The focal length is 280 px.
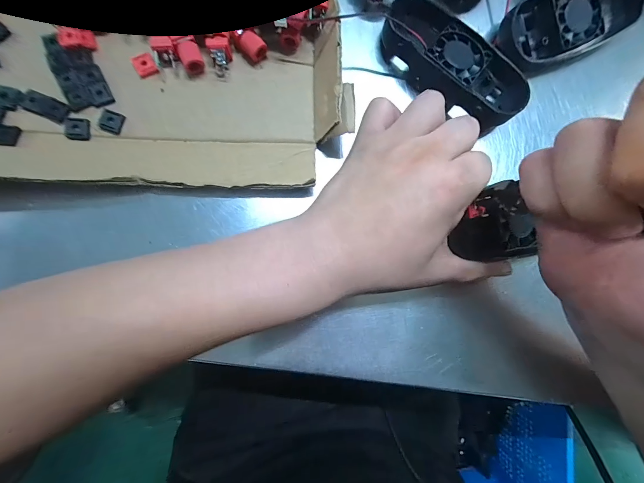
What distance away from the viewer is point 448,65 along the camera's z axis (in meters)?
0.20

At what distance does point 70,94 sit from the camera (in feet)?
0.62

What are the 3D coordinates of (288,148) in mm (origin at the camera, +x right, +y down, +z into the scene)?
(-24, -66, 202)

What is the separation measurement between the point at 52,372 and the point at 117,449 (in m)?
0.27

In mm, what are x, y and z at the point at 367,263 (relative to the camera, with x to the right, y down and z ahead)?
(24, 12, 152)

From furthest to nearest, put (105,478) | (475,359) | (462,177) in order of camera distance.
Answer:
(105,478), (475,359), (462,177)

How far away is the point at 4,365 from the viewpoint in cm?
8.3

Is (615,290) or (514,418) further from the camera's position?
(514,418)

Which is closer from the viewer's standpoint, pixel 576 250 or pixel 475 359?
pixel 576 250

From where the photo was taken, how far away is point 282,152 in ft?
0.66

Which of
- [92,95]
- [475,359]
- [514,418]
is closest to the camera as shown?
[92,95]

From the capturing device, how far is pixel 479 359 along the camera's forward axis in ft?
0.75

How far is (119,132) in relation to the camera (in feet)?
0.63

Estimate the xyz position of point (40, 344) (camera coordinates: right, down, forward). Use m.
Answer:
(-0.108, 0.040, 0.109)

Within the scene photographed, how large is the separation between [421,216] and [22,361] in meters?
0.17

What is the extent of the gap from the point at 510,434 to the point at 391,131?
1112 mm

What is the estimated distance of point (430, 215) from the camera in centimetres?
15.1

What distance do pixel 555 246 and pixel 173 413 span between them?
0.50 m

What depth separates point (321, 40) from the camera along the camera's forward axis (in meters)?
0.21

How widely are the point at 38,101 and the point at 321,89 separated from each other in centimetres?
18.6

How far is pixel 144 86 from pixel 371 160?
164 millimetres

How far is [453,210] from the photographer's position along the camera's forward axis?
15.4 centimetres

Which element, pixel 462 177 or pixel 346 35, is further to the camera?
pixel 346 35
